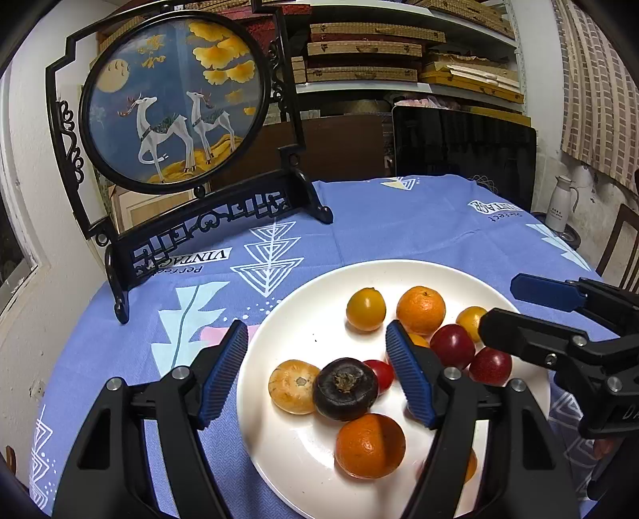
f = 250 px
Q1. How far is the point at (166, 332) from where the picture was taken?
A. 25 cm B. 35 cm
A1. A.

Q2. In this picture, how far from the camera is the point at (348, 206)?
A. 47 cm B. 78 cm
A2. A.

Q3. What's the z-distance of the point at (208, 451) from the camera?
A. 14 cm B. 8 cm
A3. A.

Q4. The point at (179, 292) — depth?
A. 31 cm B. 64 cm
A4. A.

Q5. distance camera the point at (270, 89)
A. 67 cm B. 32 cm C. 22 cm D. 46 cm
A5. B.

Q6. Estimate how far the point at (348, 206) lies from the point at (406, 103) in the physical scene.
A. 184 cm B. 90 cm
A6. B.

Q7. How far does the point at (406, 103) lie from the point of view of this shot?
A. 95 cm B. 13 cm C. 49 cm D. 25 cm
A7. A.

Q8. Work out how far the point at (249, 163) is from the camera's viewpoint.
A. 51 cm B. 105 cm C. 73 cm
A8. B.

